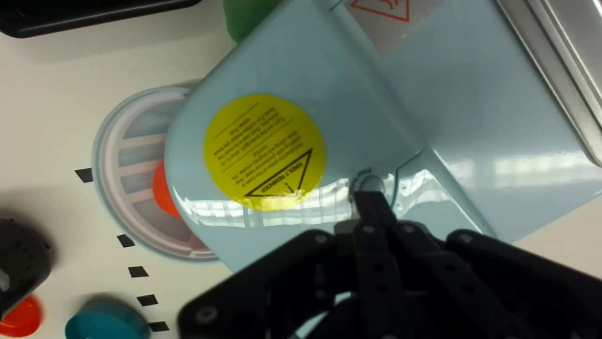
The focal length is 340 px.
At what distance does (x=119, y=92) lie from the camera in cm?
39.5

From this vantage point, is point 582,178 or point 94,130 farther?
point 94,130

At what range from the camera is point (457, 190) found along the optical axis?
182 mm

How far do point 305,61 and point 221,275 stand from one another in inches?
15.56

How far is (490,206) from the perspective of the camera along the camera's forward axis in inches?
7.35

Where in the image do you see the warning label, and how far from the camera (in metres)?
(391,23), 0.157 metres

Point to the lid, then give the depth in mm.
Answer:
[348,113], 169 mm

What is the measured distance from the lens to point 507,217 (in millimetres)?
189

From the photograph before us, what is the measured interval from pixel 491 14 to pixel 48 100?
1.497 ft

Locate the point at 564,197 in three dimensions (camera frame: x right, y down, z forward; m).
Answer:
(0.138, 0.015, 0.182)

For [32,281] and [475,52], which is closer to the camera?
[475,52]

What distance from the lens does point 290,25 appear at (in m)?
0.16

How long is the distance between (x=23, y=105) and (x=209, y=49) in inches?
9.47

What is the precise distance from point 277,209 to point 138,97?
10.0 centimetres

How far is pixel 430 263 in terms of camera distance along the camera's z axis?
0.10 meters

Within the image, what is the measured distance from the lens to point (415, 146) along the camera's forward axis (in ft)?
0.57

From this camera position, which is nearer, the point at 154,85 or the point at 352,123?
the point at 352,123

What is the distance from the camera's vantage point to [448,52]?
0.16 m

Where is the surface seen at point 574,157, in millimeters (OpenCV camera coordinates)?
(136, -7, 173)
